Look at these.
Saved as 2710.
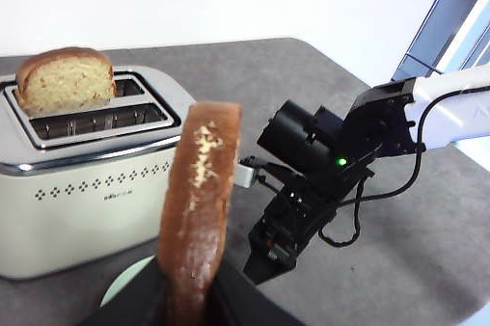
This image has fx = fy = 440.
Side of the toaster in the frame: left.
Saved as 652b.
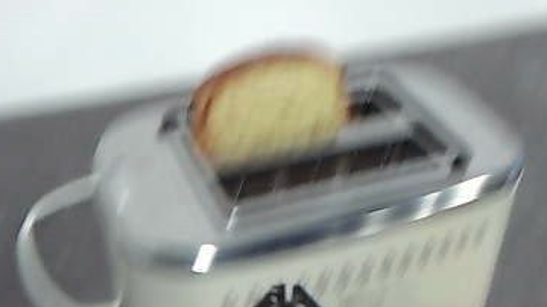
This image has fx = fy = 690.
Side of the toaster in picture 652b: right.
